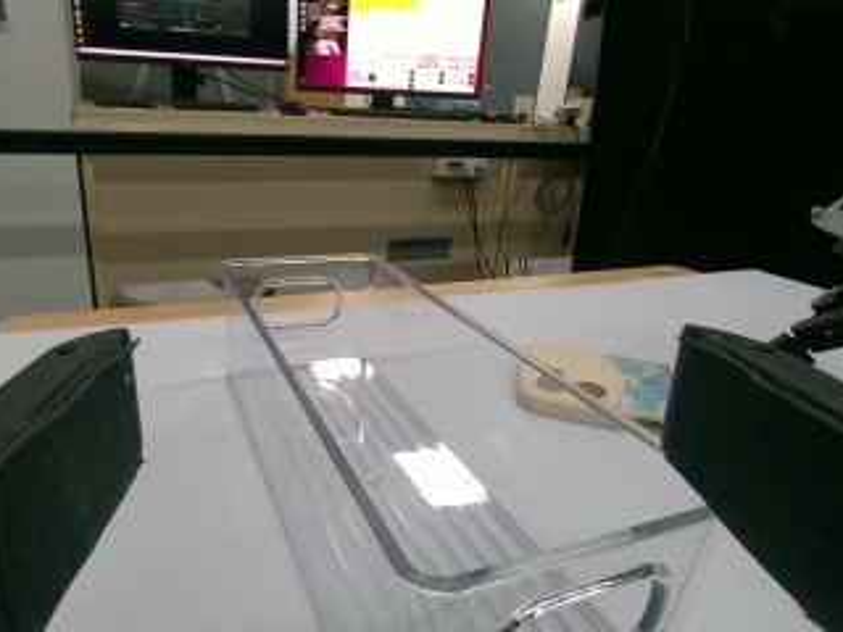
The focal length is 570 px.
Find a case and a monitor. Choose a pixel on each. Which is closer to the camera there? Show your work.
Case: pixel (483, 517), depth: about 24.5 cm
Monitor: pixel (385, 48), depth: about 180.4 cm
Depths: 24.5 < 180.4
Closer to the camera: case
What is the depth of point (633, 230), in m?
1.496
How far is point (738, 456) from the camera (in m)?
0.081
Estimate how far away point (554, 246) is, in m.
1.896
